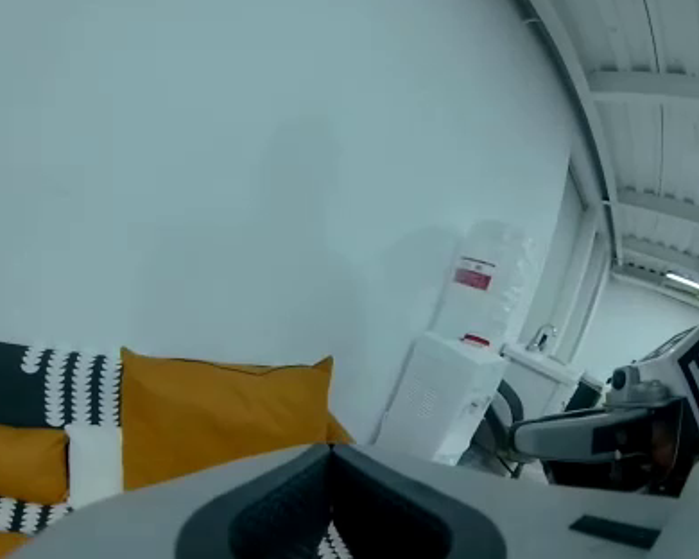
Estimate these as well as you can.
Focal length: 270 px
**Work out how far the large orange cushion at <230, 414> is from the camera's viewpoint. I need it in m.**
0.480 m.

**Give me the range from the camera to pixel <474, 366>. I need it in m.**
0.850 m.

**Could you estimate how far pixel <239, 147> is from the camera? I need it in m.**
0.593 m.

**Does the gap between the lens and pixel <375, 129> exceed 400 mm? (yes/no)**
Yes.

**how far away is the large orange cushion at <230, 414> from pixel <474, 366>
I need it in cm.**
76.6 cm.

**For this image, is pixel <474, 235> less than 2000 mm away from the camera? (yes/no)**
Yes.

